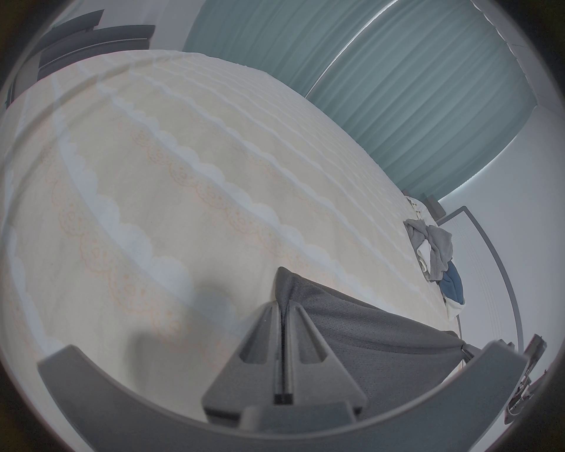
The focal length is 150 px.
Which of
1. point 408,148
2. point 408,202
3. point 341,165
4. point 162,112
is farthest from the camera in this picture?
point 408,148

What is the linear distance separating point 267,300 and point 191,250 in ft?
0.18

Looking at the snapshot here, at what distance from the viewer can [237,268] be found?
0.290 feet

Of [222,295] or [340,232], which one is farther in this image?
[340,232]

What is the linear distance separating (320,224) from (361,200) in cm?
17.0

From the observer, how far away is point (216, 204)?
0.10m

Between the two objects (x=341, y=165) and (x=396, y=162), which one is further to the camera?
(x=396, y=162)

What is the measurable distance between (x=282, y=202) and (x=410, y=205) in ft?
4.06

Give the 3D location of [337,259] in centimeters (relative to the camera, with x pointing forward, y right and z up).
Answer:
(14.4, 5.6, -3.4)

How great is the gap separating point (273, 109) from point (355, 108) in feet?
3.94

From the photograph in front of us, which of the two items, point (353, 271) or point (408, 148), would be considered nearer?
point (353, 271)

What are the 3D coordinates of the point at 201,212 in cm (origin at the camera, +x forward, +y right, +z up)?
(9.3, -5.3, 0.9)

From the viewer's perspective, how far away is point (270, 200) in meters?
0.13

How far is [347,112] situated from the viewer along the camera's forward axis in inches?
41.15

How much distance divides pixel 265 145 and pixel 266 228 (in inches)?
4.90

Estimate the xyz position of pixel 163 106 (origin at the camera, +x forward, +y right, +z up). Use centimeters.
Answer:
(11.8, -13.6, 13.9)

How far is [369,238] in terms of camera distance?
0.688ft

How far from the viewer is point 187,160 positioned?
0.346ft

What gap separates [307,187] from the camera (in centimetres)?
18.0

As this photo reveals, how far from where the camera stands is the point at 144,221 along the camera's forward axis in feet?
0.23

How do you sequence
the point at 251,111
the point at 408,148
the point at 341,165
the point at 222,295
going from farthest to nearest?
the point at 408,148
the point at 341,165
the point at 251,111
the point at 222,295

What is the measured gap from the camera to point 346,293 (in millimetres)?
128

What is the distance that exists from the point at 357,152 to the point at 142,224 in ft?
2.50
